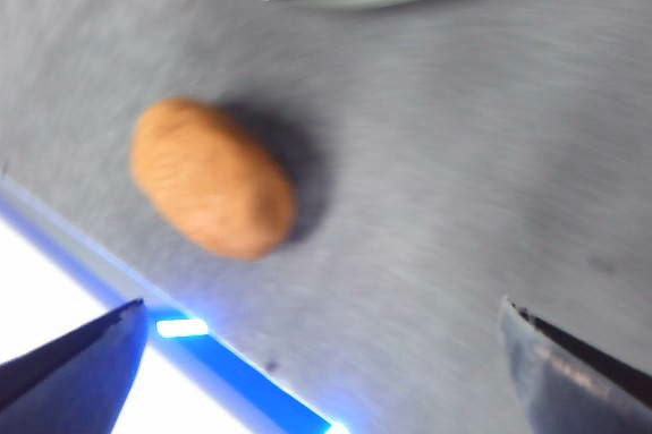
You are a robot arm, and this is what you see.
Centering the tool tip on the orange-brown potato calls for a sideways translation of 0.056 meters left.
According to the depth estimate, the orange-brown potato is 0.237 meters from the camera.
